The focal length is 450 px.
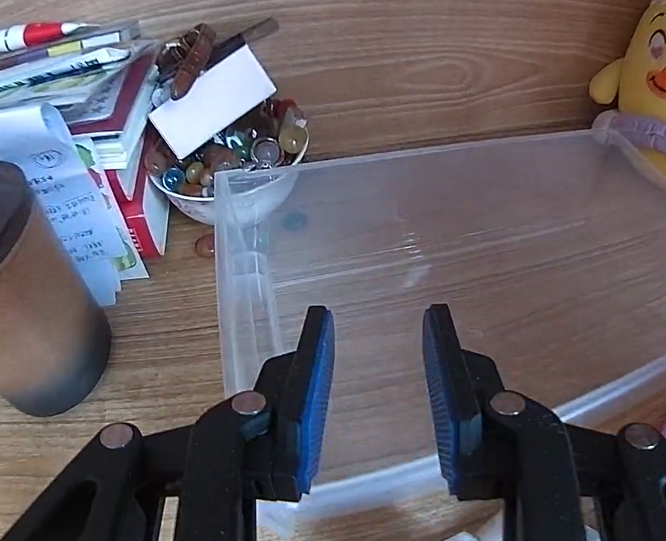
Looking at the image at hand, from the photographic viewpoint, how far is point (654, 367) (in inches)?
5.33

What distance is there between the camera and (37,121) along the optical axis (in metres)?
0.152

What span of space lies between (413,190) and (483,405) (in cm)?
18.5

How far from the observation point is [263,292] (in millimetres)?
251

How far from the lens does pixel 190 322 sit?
0.835 feet

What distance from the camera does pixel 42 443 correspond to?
198mm

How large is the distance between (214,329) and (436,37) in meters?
0.264

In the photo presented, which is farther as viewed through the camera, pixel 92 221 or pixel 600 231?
pixel 600 231

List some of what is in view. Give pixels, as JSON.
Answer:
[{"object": "clear plastic bin", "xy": [523, 247]}]

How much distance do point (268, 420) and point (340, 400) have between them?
142 mm

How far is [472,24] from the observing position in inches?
11.69

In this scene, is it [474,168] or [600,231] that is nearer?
[474,168]

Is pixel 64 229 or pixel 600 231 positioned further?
pixel 600 231

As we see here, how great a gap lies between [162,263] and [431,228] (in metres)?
0.181

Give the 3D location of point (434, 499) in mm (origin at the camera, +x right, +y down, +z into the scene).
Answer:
(43, 107, 182)

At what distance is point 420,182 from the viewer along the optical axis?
0.246 m

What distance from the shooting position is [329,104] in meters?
0.329

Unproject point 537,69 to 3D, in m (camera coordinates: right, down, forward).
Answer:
(0.181, -0.176, 0.336)
